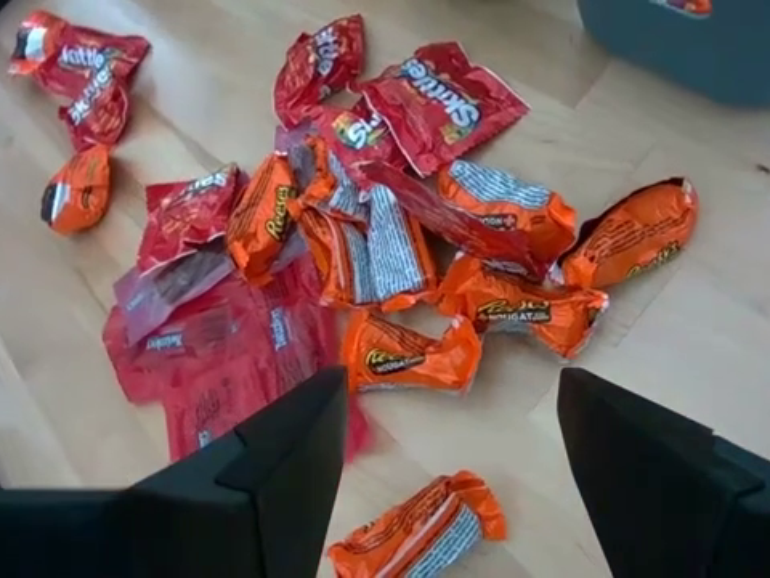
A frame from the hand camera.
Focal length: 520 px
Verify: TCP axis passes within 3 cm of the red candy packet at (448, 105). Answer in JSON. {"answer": false}
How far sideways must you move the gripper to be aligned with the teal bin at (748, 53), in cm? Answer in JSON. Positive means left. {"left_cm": -12.6}
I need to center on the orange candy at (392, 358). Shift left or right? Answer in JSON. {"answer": "left"}
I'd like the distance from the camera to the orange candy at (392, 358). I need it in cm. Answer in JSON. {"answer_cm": 22.9}
